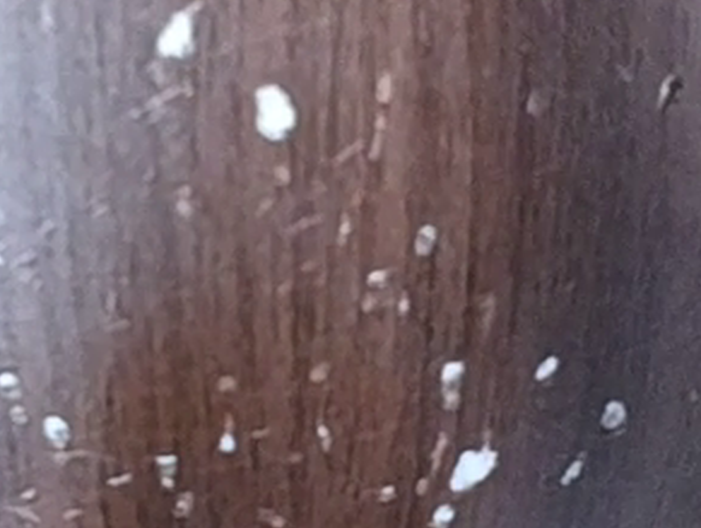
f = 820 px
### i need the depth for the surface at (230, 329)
2.8 inches

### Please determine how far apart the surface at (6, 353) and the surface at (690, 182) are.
2.6 inches

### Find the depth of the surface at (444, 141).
2.7 inches

